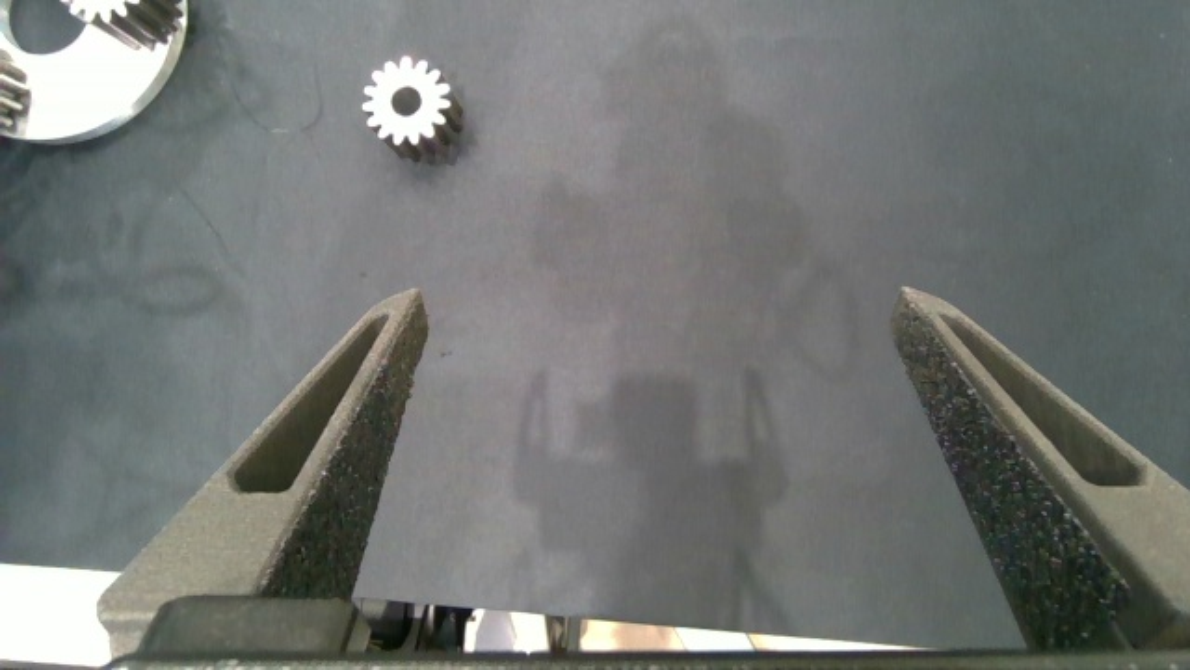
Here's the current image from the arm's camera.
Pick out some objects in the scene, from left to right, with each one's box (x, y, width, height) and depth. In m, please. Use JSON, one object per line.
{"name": "round silver metal plate", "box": [0, 0, 188, 143], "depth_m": 0.305}
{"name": "small metal gear", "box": [363, 56, 100, 106], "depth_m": 0.295}

